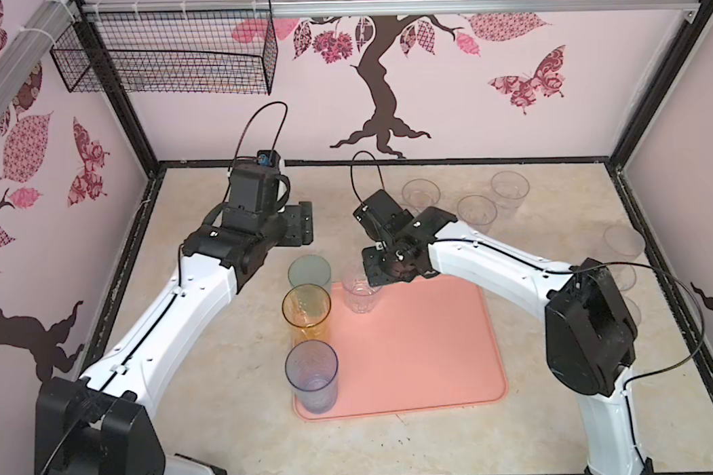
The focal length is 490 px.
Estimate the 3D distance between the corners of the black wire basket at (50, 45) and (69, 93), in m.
0.082
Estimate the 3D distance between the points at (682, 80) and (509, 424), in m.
0.798
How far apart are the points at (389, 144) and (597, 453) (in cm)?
80.6
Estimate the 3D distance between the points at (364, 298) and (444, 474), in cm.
33.5
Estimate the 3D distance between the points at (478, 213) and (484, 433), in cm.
45.8
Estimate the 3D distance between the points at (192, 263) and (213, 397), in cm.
42.9
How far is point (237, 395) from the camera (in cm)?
87.7
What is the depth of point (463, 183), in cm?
119.3
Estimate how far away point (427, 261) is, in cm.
66.6
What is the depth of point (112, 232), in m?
1.076
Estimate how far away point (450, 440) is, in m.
0.825
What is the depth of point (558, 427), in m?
0.842
